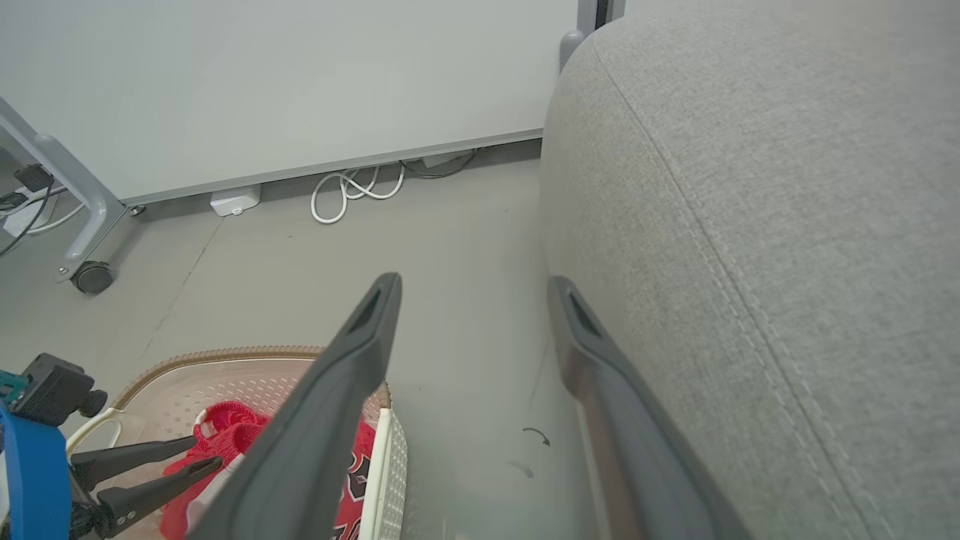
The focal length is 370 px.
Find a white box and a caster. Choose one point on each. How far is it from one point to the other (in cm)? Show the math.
White box: at (234, 202), depth ≈ 76.8 cm
Caster: at (90, 277), depth ≈ 65.6 cm
Offset in the image plane ≈ 26.5 cm
Depth offset = 76.8 − 65.6 = 11.2 cm
Distance = √(offset in the image plane² + depth offset²) = √(26.5² + 11.2²) = 28.8 cm
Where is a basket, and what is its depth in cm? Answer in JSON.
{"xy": [225, 355], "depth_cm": 35.9}
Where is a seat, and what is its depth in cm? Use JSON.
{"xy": [751, 225], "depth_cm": 14.8}
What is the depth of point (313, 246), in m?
0.680
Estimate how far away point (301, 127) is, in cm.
65.4
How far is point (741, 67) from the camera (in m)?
0.206
